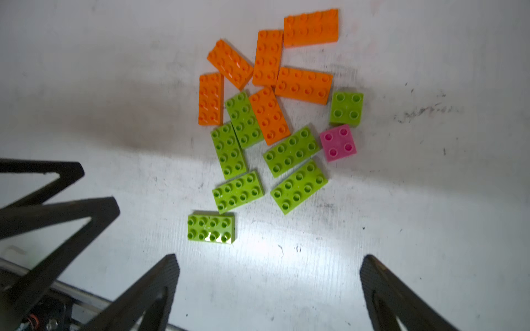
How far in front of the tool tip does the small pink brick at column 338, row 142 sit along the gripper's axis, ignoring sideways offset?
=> approximately 5.3 inches
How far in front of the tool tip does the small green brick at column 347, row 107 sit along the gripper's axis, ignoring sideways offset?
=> approximately 5.9 inches
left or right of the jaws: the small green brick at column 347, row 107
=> right
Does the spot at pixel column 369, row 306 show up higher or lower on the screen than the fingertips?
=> lower
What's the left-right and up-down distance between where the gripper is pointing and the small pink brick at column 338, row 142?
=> 3.1 inches to the right, then 0.6 inches up
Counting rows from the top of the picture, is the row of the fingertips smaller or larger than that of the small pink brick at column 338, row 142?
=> larger
